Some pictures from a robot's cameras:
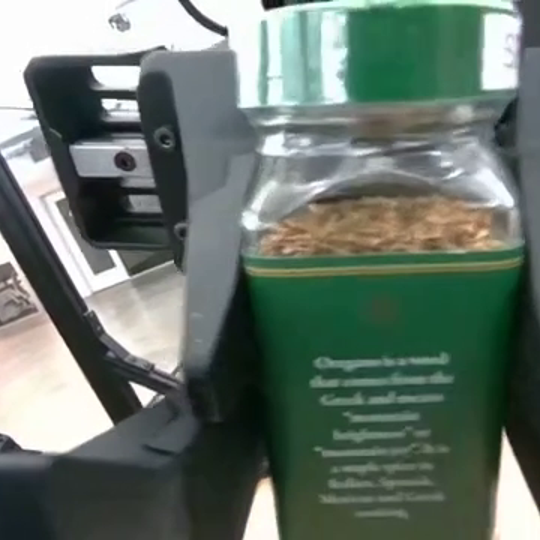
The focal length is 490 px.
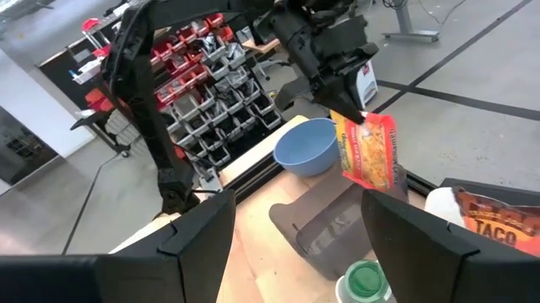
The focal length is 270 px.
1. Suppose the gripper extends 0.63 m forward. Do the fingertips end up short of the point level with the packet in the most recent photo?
Nope
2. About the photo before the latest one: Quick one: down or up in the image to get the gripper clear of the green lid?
Down
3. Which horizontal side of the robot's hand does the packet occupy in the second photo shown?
Right
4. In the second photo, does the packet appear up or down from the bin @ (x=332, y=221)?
Up
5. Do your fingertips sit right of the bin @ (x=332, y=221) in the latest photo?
Nope
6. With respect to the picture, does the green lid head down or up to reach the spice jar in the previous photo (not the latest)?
Down
